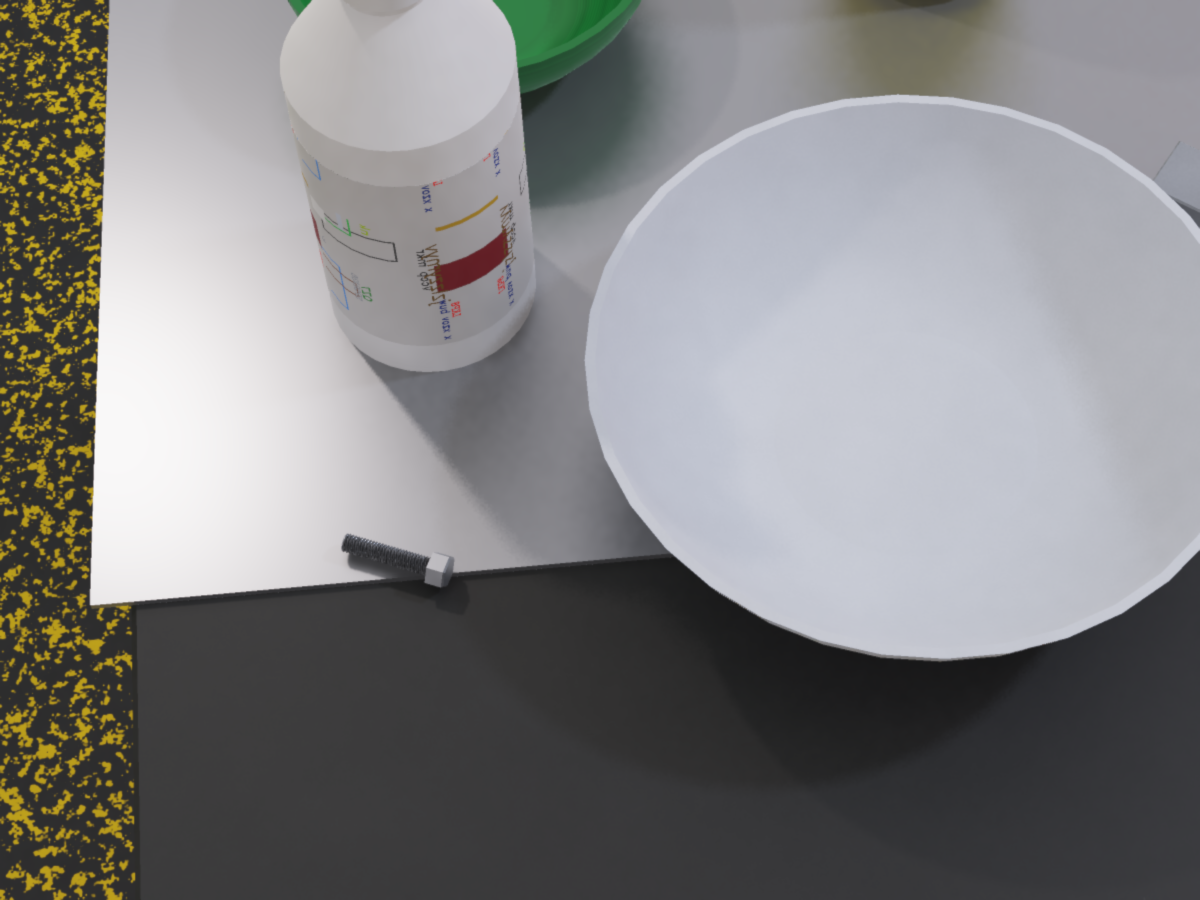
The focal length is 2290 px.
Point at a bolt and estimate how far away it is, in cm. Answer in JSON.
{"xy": [402, 559], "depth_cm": 68.4}
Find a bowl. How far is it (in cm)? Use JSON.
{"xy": [908, 376], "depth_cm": 71.6}
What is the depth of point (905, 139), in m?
0.719
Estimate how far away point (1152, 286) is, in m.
0.698
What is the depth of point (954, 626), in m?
0.655
